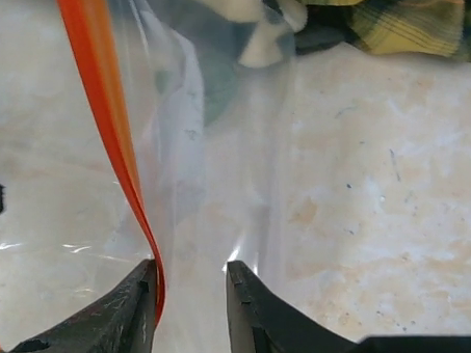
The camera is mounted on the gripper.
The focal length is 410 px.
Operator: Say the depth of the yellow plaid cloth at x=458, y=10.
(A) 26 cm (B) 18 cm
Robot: A
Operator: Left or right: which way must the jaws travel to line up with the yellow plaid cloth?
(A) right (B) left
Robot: A
